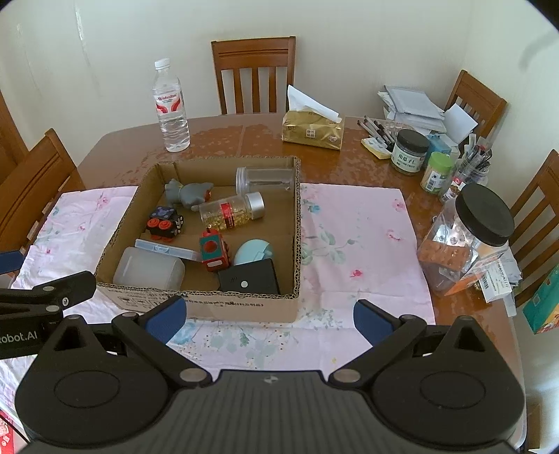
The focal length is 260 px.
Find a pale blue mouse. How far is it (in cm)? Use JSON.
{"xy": [253, 251], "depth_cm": 33.1}
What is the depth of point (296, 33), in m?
0.923
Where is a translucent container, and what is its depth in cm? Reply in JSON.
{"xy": [149, 269], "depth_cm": 30.2}
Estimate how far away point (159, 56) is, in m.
0.979
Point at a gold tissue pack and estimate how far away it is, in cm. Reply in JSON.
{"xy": [312, 131], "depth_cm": 51.4}
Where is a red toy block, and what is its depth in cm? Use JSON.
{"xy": [213, 250], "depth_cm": 31.5}
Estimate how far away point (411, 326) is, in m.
0.079
